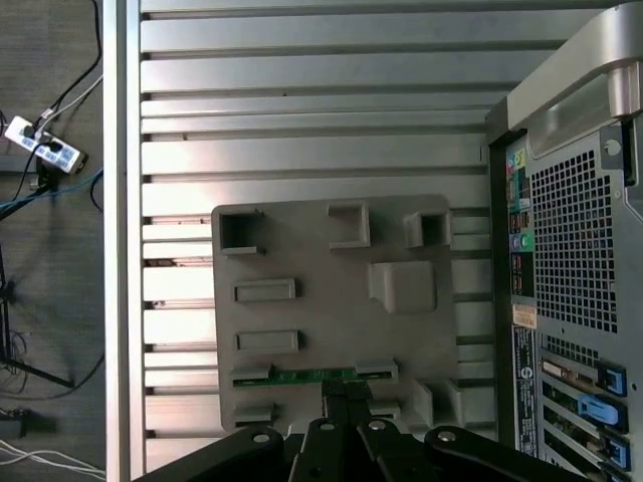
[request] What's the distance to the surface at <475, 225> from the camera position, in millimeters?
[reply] 369 mm
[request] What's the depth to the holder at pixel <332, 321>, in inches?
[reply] 14.1 in
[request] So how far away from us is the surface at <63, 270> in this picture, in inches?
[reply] 46.8 in
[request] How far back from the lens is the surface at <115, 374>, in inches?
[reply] 14.4 in
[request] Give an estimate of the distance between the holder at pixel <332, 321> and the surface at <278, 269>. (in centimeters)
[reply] 6.7 cm
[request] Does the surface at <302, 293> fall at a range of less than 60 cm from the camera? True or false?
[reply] true
